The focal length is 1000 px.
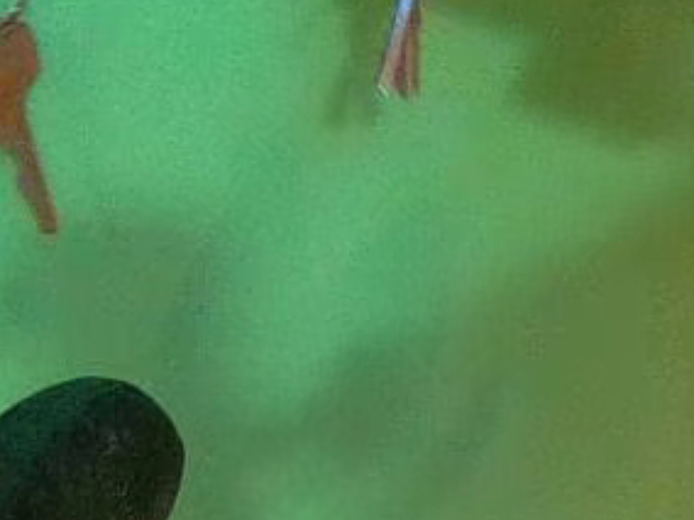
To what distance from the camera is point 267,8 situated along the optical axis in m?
0.242

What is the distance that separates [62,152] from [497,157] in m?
0.112

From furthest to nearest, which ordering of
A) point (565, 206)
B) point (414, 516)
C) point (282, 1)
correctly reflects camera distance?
point (414, 516), point (565, 206), point (282, 1)

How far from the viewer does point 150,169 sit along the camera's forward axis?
253 mm

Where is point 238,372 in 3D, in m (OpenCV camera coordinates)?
(-0.031, 0.032, 0.284)

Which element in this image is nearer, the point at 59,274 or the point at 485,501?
the point at 59,274

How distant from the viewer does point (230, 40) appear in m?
0.243

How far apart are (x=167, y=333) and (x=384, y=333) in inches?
2.44

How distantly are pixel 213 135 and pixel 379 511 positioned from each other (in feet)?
0.449

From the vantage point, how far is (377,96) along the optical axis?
25.6 cm

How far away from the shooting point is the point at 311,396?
11.54 inches

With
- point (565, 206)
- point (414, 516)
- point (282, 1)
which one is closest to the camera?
point (282, 1)

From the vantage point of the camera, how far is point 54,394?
0.093m

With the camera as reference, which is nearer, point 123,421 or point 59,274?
point 123,421

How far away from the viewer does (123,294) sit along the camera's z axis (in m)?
0.266

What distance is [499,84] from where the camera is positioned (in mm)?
260

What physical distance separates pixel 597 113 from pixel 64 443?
0.696 ft

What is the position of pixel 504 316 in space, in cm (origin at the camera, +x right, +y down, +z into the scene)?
(4.7, 1.7, 29.5)

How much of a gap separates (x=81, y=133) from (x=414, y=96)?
8.2 centimetres

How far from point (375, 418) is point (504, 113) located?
3.93 inches

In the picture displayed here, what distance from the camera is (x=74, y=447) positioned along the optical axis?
8.4cm

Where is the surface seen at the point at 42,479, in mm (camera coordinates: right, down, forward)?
(-24, 17, 78)

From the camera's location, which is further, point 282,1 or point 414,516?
point 414,516
